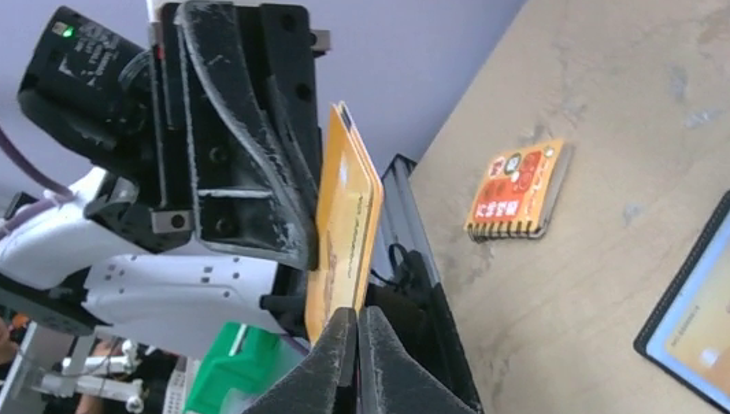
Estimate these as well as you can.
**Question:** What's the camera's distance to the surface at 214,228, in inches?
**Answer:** 10.0 in

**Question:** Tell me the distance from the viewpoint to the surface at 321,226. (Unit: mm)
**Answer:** 193 mm

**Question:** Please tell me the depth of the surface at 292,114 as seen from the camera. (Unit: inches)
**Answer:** 9.3 in

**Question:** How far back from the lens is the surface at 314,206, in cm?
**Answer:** 20.4 cm

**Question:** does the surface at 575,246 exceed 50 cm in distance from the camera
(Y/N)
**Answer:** N

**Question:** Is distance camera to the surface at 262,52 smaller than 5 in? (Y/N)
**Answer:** N

